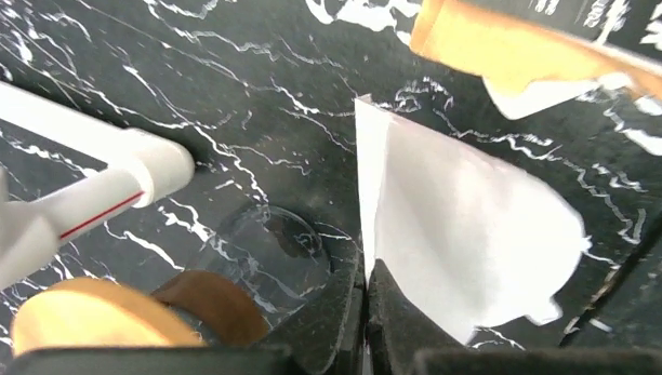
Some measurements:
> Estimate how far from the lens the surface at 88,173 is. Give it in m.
About 0.378 m
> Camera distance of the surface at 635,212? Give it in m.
About 0.226 m
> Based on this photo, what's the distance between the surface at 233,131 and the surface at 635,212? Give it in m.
About 0.239 m
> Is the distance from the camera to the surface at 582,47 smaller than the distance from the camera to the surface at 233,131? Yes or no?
Yes
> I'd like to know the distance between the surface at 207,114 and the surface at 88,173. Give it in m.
About 0.132 m
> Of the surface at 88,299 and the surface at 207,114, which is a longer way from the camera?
The surface at 207,114
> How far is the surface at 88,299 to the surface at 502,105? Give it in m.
About 0.199 m
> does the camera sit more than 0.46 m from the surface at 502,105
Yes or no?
No
